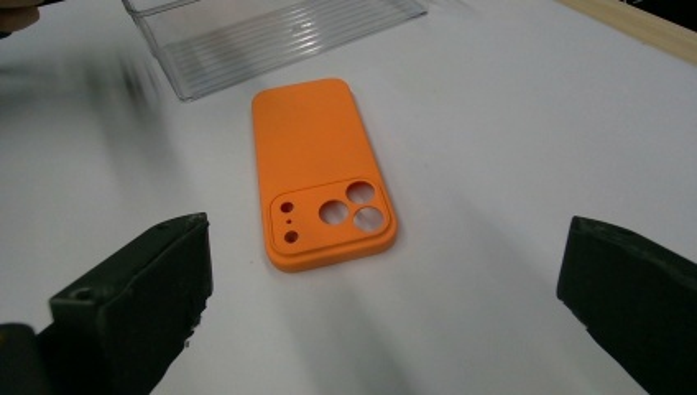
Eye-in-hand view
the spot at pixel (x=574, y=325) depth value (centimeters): 17.3
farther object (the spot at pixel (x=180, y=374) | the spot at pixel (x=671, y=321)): spot at pixel (x=180, y=374)
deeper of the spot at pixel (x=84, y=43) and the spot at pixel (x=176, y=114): spot at pixel (x=84, y=43)
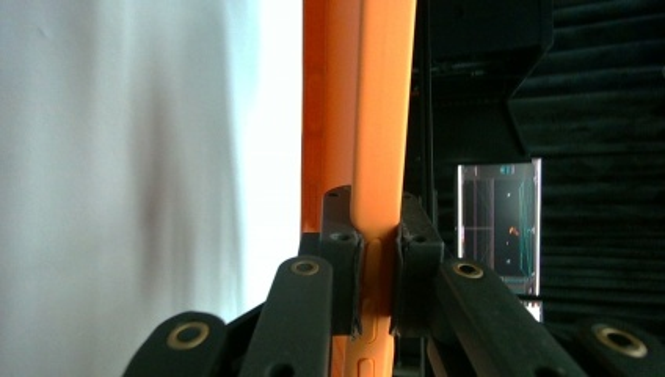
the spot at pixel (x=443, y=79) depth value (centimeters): 158.3
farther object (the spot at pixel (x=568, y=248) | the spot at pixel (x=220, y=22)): spot at pixel (x=568, y=248)
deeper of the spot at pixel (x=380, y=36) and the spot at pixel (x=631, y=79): spot at pixel (x=631, y=79)
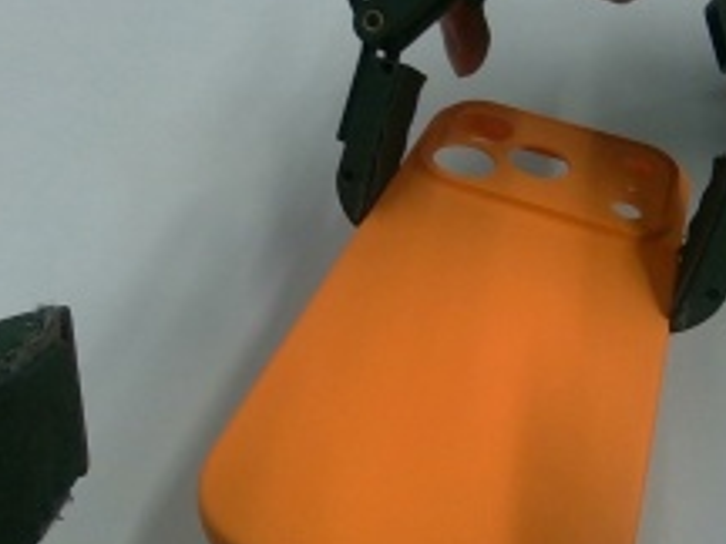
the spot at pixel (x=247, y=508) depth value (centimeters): 12.2
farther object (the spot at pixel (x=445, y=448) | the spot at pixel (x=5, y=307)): spot at pixel (x=5, y=307)
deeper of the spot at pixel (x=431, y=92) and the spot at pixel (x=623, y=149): spot at pixel (x=431, y=92)
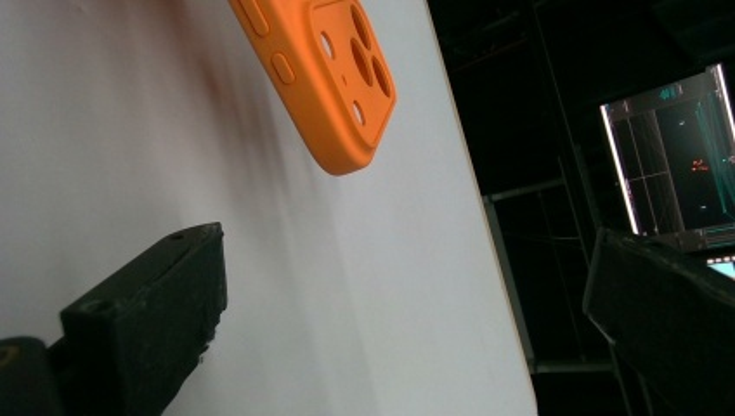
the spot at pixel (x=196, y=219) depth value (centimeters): 13.3
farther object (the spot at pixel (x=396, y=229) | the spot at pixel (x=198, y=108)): spot at pixel (x=396, y=229)
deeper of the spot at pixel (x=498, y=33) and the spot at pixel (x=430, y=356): spot at pixel (x=498, y=33)
